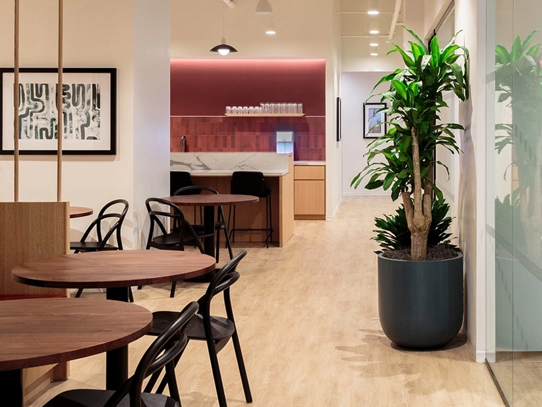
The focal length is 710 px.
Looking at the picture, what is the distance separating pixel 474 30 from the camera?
13.8 ft

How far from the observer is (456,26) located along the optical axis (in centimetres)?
516

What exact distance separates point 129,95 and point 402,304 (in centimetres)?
340

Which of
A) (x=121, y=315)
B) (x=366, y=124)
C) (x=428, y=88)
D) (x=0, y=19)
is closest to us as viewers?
(x=121, y=315)

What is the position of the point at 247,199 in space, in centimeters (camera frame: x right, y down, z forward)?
(-22, -5, 713)

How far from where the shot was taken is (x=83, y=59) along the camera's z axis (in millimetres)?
6655

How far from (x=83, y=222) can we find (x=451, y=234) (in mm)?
3532

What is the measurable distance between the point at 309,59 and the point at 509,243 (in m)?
8.65

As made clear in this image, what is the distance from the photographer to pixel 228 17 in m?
11.8

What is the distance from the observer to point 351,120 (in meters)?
15.4

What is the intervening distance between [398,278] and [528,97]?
1.81 meters

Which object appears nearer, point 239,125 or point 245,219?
point 245,219

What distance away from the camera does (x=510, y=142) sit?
333 centimetres

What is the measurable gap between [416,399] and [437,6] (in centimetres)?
422

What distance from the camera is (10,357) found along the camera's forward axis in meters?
2.13

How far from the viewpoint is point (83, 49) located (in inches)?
262

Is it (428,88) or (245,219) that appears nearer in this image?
(428,88)

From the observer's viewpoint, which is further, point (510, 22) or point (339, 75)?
point (339, 75)

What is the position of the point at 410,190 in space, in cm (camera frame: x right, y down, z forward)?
(103, -9, 514)

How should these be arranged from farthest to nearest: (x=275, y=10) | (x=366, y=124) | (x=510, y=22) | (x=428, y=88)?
(x=366, y=124) → (x=275, y=10) → (x=428, y=88) → (x=510, y=22)

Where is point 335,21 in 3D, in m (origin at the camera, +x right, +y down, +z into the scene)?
(1.12, -3.17, 12.06)

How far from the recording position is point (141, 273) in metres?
3.24

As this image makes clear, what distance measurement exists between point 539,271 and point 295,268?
16.1 feet
